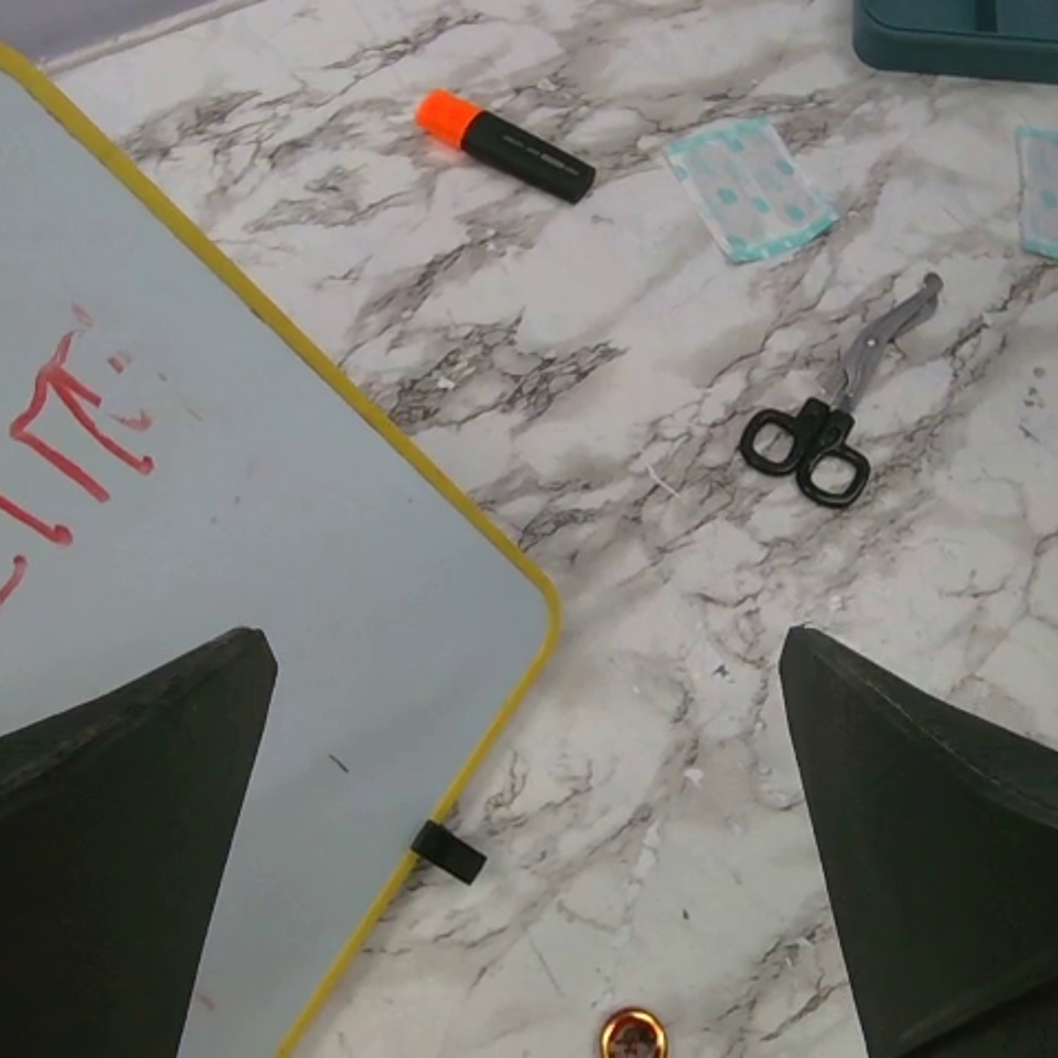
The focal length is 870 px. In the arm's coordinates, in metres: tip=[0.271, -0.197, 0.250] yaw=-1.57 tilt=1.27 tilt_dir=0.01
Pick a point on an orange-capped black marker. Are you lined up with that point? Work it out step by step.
Orange-capped black marker: at (452, 120)
Where the gripper would land if it went straight down: (563, 797)
Gap right in the picture ~ -0.063 m
Gap up in the picture ~ 0.358 m
Picture right, in the arm's axes = (cos(yaw), sin(yaw)) = (cos(-1.57), sin(-1.57)) = (0.001, -1.000)
Picture up, in the arm's axes = (-sin(yaw), cos(yaw)) = (1.000, 0.001)
Move = gap right * picture right + gap up * picture up = -0.063 * (0.001, -1.000) + 0.358 * (1.000, 0.001) = (0.358, 0.063) m
Goal = tip + move = (0.271, -0.197) + (0.358, 0.063) = (0.629, -0.134) m
Length of the move = sqrt(0.358**2 + 0.063**2) = 0.364 m
Lined up (within 0.02 m)? 0.364 >= 0.02, so no
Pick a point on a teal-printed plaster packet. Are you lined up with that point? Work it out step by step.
Teal-printed plaster packet: at (761, 210)
Where the gripper would land if it went straight down: (563, 797)
Gap right in the picture ~ 0.106 m
Gap up in the picture ~ 0.305 m
Picture right, in the arm's axes = (cos(yaw), sin(yaw)) = (cos(-1.57), sin(-1.57)) = (0.001, -1.000)
Picture up, in the arm's axes = (-sin(yaw), cos(yaw)) = (1.000, 0.001)
Move = gap right * picture right + gap up * picture up = 0.106 * (0.001, -1.000) + 0.305 * (1.000, 0.001) = (0.305, -0.106) m
Goal = tip + move = (0.271, -0.197) + (0.305, -0.106) = (0.576, -0.303) m
Length of the move = sqrt(0.305**2 + (-0.106)**2) = 0.323 m
Lined up (within 0.02 m)? 0.323 >= 0.02, so no
